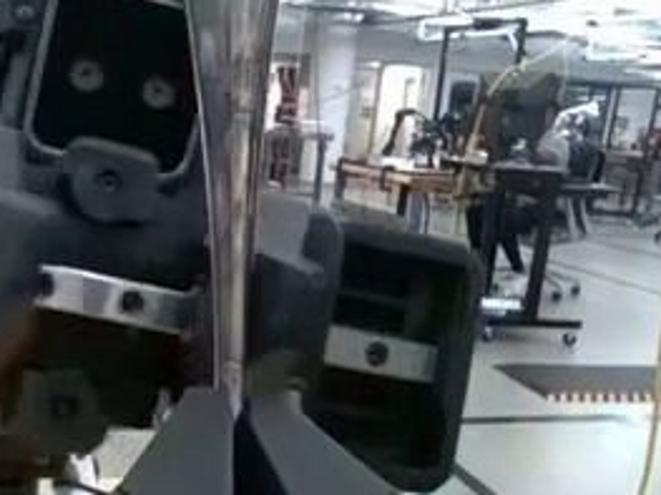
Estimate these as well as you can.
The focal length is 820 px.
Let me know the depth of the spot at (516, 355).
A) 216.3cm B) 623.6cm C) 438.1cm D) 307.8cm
C) 438.1cm
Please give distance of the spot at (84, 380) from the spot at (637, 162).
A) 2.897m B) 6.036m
B) 6.036m
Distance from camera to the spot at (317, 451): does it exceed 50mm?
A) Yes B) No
A) Yes
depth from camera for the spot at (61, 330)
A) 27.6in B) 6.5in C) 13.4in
B) 6.5in
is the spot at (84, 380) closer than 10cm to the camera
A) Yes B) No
B) No
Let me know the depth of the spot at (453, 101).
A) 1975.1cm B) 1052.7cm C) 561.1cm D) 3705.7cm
C) 561.1cm
